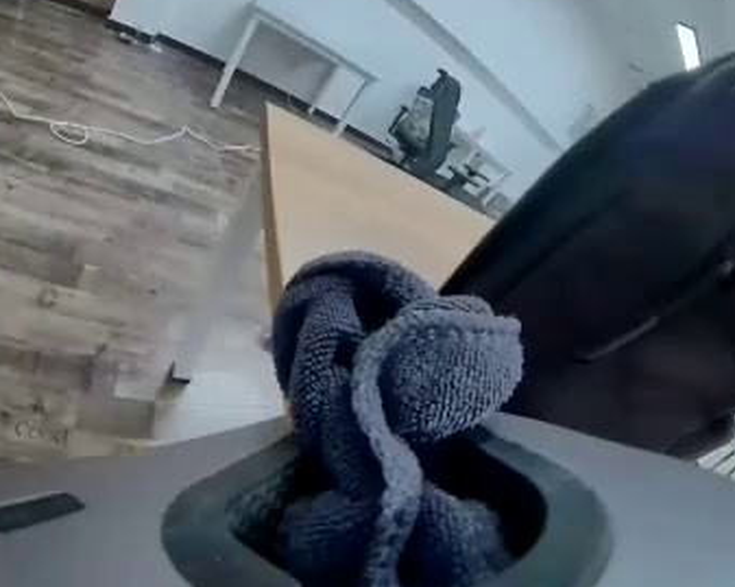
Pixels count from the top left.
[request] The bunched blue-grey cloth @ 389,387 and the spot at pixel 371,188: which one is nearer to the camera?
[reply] the bunched blue-grey cloth @ 389,387
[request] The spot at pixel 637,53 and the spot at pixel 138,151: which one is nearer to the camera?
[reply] the spot at pixel 138,151
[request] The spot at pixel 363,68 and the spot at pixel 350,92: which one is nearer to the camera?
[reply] the spot at pixel 363,68
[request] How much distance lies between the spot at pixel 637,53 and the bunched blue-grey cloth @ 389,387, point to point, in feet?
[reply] 17.3 ft
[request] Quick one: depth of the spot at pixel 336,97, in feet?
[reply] 9.9 ft
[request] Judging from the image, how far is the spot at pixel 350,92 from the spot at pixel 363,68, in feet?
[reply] 3.5 ft
